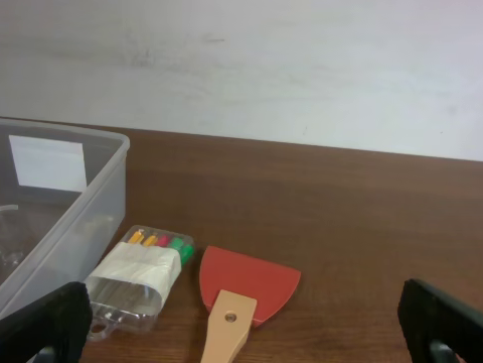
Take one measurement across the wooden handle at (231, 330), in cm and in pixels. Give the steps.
Physical span: about 3.3 cm
Endpoints: (207, 324), (247, 335)
Span in the image = sqrt((247 - 207)^2 + (335 - 324)^2) = 41 px
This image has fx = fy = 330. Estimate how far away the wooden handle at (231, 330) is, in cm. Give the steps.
Distance from the camera = focal length * physical span / span in the image = 330 * 3.3 / 41 = 26.6 cm
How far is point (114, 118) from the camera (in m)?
0.614
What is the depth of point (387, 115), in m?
0.617
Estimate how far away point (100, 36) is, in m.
0.545
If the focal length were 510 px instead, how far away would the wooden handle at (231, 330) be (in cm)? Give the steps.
Distance from the camera = focal length * physical span / span in the image = 510 * 3.3 / 41 = 41.0 cm
